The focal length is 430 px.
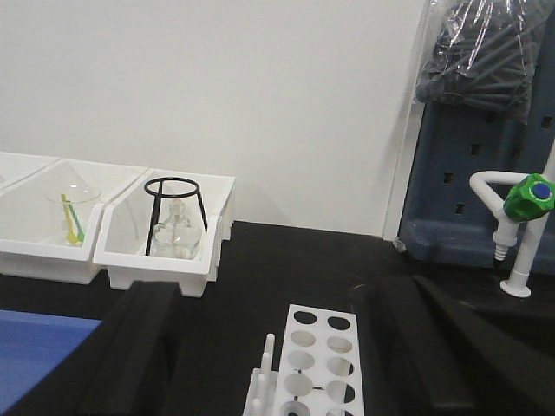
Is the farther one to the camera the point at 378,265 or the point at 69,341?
the point at 378,265

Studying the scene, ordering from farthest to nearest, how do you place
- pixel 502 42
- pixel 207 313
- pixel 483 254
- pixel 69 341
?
pixel 483 254 → pixel 502 42 → pixel 207 313 → pixel 69 341

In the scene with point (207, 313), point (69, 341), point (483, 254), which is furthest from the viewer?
point (483, 254)

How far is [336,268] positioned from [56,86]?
23.45 inches

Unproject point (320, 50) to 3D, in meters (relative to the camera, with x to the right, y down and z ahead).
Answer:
(0.075, -0.247, 0.733)

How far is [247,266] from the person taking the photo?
692 mm

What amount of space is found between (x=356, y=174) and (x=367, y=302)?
0.27 m

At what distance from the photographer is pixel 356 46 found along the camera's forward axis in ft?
2.38

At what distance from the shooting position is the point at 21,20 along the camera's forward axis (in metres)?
0.75

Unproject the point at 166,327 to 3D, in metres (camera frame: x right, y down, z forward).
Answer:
(-0.024, 0.029, 0.095)

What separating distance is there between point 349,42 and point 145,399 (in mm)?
726

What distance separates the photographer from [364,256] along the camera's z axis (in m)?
0.76

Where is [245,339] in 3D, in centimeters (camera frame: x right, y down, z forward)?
(-3.8, 17.8, 53.2)

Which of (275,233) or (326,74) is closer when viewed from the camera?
(326,74)

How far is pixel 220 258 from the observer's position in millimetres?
708

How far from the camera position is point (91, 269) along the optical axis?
1.987 feet

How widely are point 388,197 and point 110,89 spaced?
548 millimetres

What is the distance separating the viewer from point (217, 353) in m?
0.51

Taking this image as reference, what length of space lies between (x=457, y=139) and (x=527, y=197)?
1.044ft

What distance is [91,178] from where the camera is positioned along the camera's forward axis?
2.517 feet

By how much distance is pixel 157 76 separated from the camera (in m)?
0.77

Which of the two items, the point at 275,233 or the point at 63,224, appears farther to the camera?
the point at 275,233
